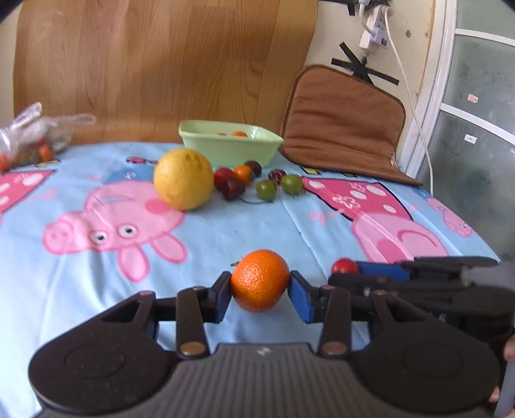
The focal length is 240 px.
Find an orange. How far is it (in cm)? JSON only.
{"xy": [260, 279], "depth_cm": 12.9}
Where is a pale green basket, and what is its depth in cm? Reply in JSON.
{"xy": [199, 135], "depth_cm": 32.1}
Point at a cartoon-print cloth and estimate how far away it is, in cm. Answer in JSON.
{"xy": [88, 235], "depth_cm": 18.0}
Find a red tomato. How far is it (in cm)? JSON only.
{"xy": [342, 264], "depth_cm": 18.8}
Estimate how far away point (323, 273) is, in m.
0.206
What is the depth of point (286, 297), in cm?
17.7
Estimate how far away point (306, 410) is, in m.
0.038
